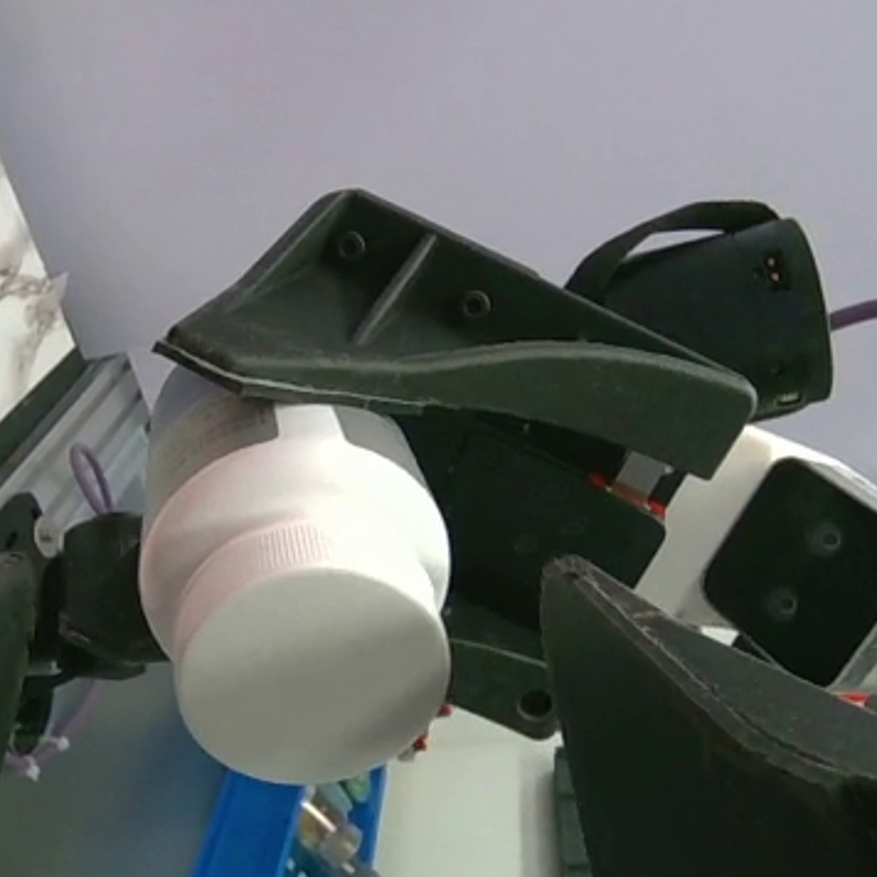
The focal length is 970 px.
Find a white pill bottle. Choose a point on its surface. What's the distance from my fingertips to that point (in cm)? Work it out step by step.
Where the fingertips would meet: pixel (283, 572), depth ~ 14.9 cm
White pill bottle: pixel (294, 575), depth ~ 12.5 cm
Forward = object depth - fingertip depth = 12.5 - 14.9 = -2.4 cm
Right of the fingertips ~ 0.2 cm
Down from the fingertips ~ -0.3 cm
Total distance = sqrt(forward**2 + right**2 + down**2) = sqrt((-2.4)**2 + 0.2**2 + (-0.3)**2) = 2.4 cm
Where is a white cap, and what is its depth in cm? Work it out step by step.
Pixel: (309, 624)
Edge pixels: (176, 678), (442, 625)
Span in pixels = sqrt((442 - 176)**2 + (678 - 625)**2) = 271 px
Actual span ~ 3.7 cm
Depth = focal length * actual span / span in pixels = 970 * 3.7 / 271 = 13.2 cm
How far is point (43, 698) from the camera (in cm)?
64.8
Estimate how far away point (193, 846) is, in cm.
82.3
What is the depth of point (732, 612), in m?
0.23
